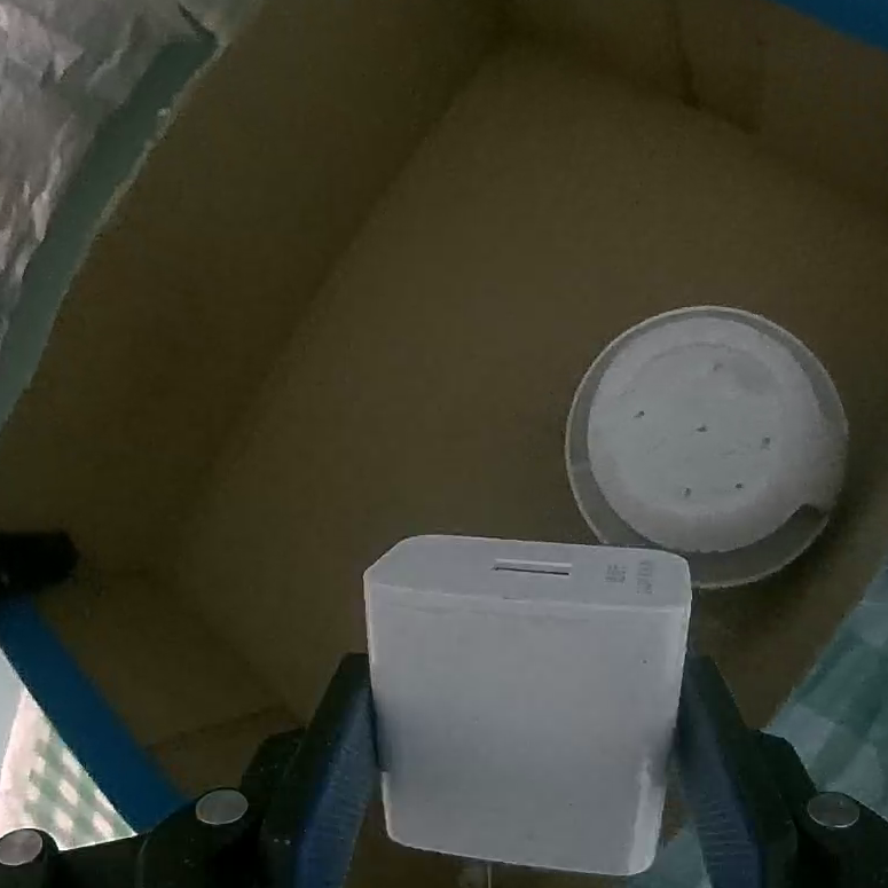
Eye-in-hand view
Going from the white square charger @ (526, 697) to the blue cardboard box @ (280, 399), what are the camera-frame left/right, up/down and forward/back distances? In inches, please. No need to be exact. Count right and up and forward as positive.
-4, 3, 7

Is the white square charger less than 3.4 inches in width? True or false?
True

